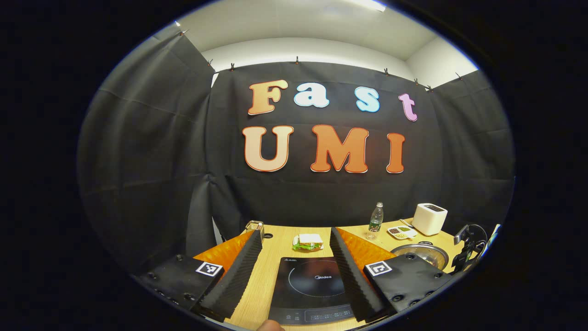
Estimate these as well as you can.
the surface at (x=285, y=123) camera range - 0.88m.
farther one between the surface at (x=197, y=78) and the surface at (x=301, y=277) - The surface at (x=197, y=78).
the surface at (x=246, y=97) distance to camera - 0.89m.
